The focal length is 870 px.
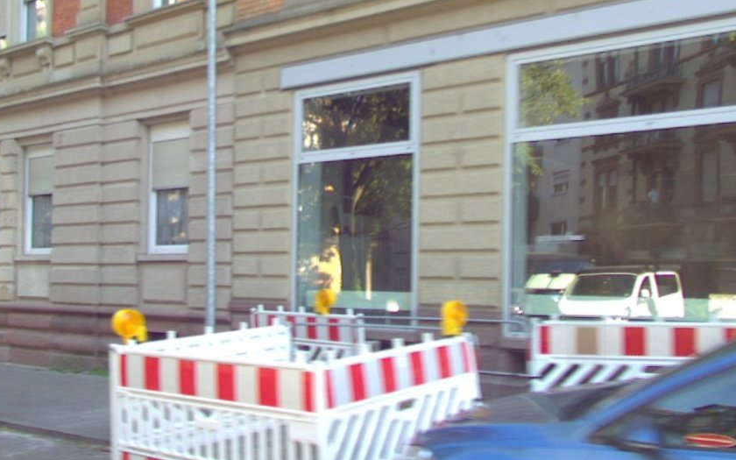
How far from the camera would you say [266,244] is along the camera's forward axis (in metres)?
11.5

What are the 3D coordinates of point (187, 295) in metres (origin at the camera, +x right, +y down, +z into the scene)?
(-2.61, 0.92, 12.42)

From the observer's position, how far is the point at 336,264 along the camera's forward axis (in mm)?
12658

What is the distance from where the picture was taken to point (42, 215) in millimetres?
14968

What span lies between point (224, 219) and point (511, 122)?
429cm

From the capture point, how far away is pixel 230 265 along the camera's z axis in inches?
469

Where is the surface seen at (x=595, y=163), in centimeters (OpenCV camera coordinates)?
(387, -111, 1592)

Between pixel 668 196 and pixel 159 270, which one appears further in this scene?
pixel 668 196

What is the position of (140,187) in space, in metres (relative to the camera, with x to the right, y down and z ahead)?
(-3.51, -0.63, 13.16)

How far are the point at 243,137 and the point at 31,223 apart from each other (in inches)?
211

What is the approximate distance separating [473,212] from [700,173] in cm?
534

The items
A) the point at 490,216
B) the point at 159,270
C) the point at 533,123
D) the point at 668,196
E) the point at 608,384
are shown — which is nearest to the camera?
the point at 608,384

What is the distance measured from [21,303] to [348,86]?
752 centimetres

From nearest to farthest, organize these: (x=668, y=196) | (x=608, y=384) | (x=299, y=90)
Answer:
(x=608, y=384) < (x=299, y=90) < (x=668, y=196)

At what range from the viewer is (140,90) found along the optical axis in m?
13.2

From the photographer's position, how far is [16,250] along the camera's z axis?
14.8 m

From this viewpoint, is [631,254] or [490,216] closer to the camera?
[490,216]

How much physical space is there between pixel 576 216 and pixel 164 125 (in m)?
7.45

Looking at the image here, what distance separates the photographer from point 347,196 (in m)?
13.6

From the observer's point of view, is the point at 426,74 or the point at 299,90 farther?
the point at 299,90

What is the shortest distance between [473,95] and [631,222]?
525cm

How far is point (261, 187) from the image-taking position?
11662 mm

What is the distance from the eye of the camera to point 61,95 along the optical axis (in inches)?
543
